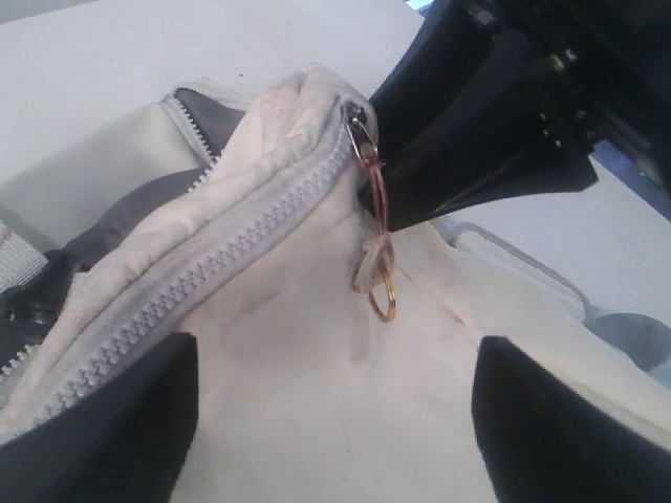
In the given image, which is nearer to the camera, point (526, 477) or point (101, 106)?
point (526, 477)

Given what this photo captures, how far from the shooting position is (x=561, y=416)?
8.4 cm

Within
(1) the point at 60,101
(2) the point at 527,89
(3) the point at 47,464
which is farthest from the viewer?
(1) the point at 60,101

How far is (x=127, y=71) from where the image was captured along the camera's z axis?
390 millimetres

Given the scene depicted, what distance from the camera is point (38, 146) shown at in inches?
12.59

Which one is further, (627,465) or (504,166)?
(504,166)

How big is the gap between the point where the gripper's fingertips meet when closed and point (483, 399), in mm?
32

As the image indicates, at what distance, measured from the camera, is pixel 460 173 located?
153 millimetres

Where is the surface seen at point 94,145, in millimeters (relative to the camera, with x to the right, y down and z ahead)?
(-131, -46, 285)

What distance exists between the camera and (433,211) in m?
0.159

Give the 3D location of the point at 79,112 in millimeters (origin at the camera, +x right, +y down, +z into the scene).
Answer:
(-171, -78, 349)

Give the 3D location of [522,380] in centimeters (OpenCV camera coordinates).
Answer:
(3.5, 2.8, 9.6)

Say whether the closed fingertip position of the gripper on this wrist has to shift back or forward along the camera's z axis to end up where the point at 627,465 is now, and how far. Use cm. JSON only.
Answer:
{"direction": "back", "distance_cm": 4.9}

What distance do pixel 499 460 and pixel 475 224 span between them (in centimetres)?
30.5

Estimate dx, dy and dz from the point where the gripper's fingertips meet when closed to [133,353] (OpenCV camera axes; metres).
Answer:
(-0.050, -0.002, 0.005)

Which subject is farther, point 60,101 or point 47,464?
point 60,101

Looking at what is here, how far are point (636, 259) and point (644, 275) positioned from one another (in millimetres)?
15

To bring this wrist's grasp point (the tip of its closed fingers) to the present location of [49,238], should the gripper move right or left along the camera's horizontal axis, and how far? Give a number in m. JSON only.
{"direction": "left", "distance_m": 0.137}

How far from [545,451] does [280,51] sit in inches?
16.51

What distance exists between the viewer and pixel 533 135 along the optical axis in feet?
0.478

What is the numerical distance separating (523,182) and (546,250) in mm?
290

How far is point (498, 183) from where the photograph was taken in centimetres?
15.3

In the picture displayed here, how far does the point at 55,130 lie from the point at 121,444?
1.011ft

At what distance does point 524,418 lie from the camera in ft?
0.309

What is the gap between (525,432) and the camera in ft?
0.307

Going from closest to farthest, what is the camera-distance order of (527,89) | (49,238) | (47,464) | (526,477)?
(47,464) < (526,477) < (527,89) < (49,238)
